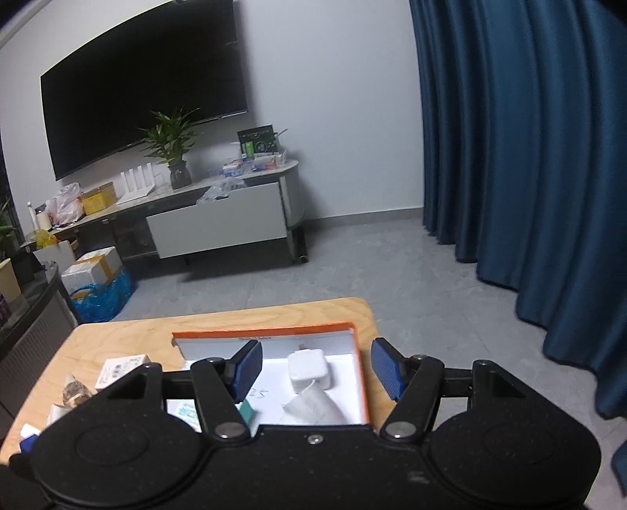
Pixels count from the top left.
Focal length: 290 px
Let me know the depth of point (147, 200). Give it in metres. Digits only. 1.21
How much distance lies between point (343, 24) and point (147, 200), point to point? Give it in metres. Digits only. 1.34
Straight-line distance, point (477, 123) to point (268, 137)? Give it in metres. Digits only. 0.96
